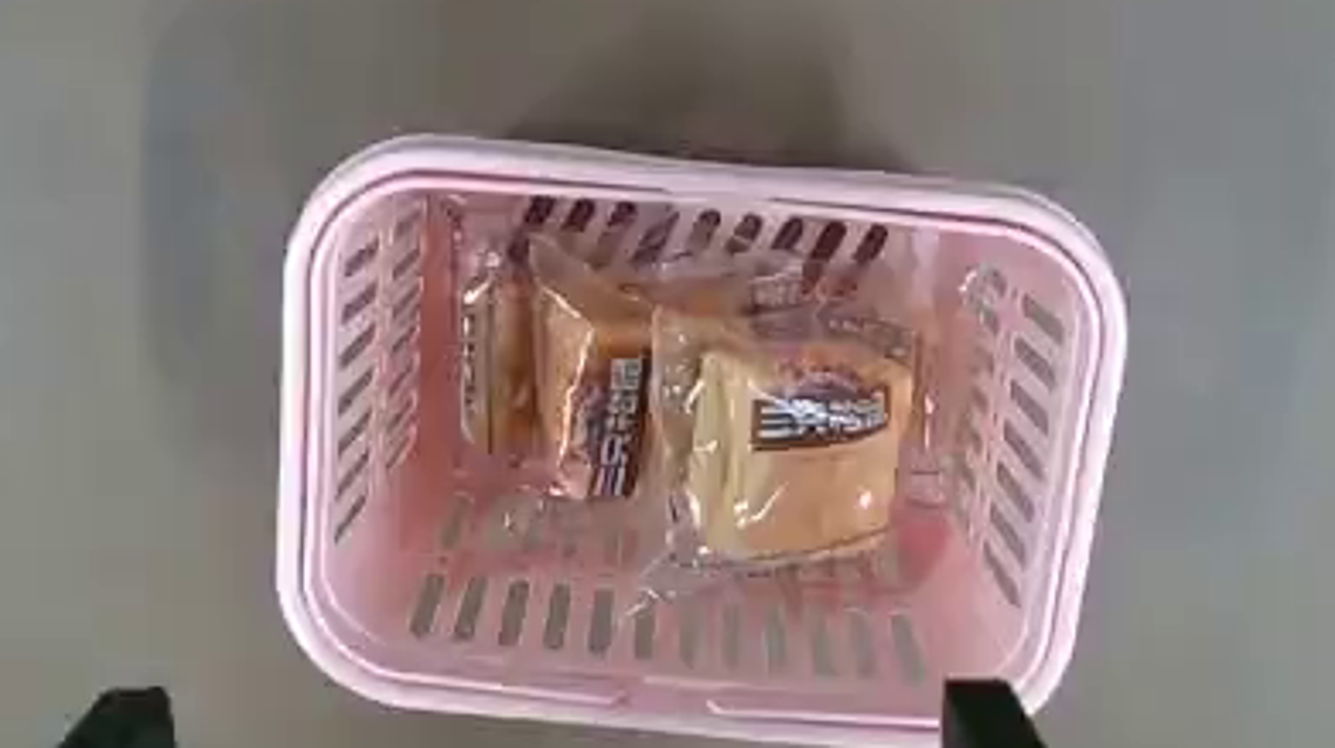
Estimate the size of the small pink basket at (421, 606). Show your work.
Physical size ≈ 27.2 cm
Edge pixels: (280, 411), (1100, 482)
Apparent size = √((1100 - 280)² + (482 - 411)²) = 823 px
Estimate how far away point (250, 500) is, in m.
0.612
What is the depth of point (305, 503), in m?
0.448
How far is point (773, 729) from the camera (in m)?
0.455
